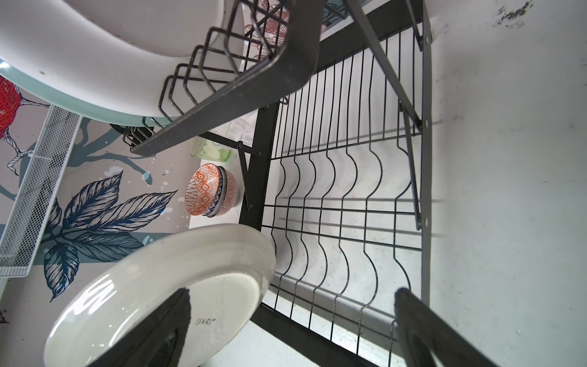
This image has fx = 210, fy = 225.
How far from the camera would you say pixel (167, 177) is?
Approximately 71.4 cm.
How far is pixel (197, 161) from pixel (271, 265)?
Approximately 67.4 cm.
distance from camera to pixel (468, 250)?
Approximately 21.0 cm.
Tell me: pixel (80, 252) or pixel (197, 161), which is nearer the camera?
Pixel (80, 252).
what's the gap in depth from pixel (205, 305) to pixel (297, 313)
Approximately 12.7 cm.
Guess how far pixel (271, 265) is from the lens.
Approximately 23.6 cm.
